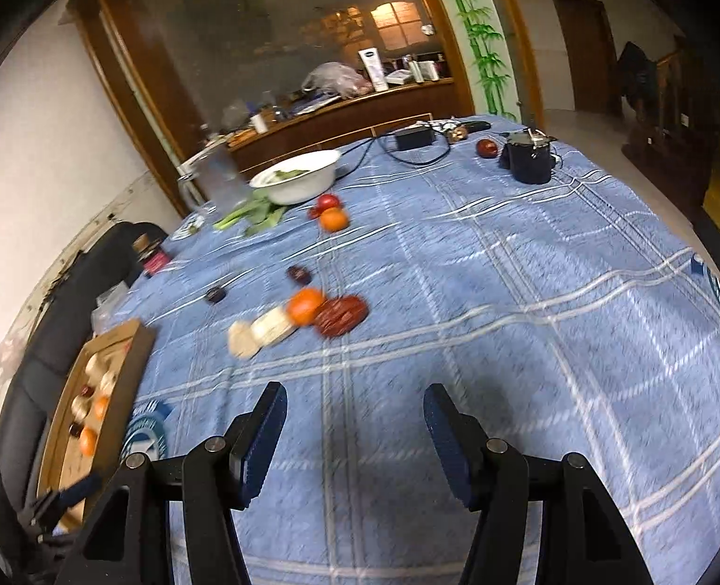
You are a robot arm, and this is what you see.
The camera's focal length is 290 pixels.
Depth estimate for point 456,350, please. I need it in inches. roughly 7.2 in
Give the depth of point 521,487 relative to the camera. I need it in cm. roughly 5.2 cm
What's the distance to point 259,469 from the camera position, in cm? roughly 6.9 cm
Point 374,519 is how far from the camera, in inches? roughly 4.8 in
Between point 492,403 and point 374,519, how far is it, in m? roughly 0.095 m
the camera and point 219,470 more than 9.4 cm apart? no
